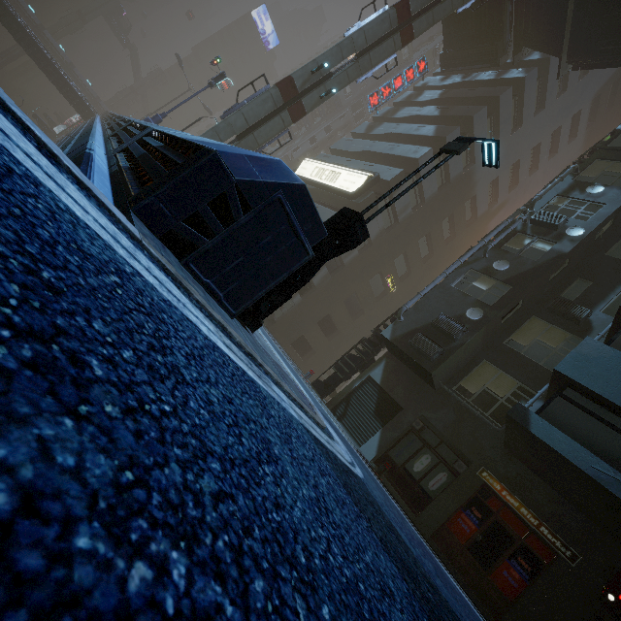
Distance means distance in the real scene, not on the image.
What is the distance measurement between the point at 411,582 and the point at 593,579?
10111mm

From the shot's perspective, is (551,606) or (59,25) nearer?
(551,606)

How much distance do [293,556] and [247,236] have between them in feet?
12.4

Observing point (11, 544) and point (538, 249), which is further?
point (538, 249)

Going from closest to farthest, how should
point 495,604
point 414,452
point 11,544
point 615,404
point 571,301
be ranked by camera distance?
1. point 11,544
2. point 615,404
3. point 495,604
4. point 414,452
5. point 571,301

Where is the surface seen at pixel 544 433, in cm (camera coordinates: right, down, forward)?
(622, 326, 824)

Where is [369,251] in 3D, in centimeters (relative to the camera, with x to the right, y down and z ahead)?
(491, -491, 2598)

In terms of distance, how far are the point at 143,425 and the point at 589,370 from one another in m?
11.6

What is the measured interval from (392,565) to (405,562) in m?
0.84

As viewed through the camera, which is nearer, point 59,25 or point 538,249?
point 538,249

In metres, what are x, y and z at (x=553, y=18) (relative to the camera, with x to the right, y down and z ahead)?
(15.99, -19.18, 20.42)

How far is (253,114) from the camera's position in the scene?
1762 cm

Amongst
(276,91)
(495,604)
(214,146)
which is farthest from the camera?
(276,91)

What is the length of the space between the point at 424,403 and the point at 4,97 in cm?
1391

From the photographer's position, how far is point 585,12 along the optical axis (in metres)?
18.2

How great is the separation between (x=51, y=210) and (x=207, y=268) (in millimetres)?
2869

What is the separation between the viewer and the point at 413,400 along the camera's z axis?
13227 mm

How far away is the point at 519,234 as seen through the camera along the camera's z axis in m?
14.8

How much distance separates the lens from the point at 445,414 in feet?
40.5

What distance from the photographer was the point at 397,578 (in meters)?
2.18

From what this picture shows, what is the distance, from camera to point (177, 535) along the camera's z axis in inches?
25.4

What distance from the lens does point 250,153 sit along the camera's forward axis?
443cm

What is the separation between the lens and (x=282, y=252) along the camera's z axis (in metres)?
4.65
